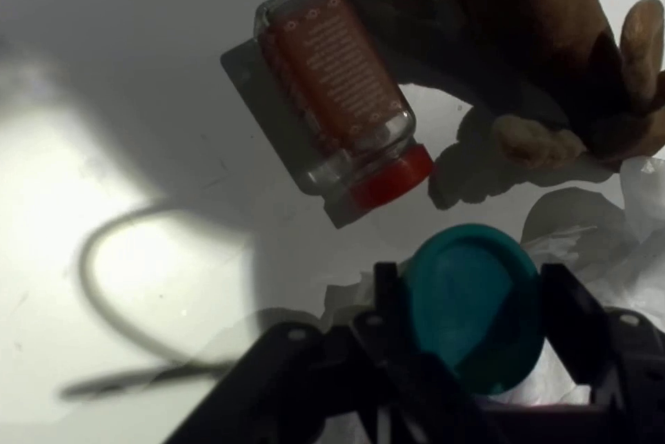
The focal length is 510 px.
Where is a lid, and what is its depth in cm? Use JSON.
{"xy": [473, 304], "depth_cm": 15.9}
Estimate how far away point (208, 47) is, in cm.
26.2
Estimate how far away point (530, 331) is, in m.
0.160
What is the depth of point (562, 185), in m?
0.323
